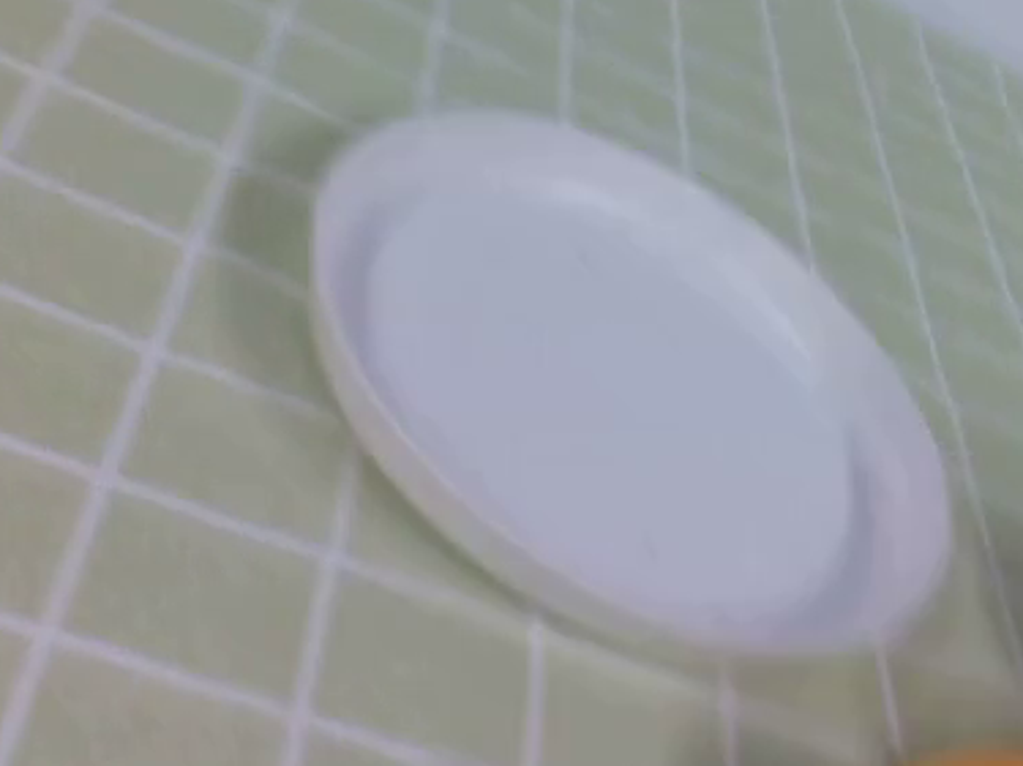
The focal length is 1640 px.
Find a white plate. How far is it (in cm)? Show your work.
Location: (587, 366)
Endpoints: (332, 166), (905, 624)
Apparent size = √((905 − 332)² + (624 − 166)²) = 734 px
Real size ≈ 18.2 cm
Depth = focal length × real size ÷ apparent size = 1640 × 18.2 ÷ 734 = 40.7 cm
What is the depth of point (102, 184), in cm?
39.0
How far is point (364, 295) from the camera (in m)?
0.40
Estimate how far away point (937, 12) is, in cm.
81.0
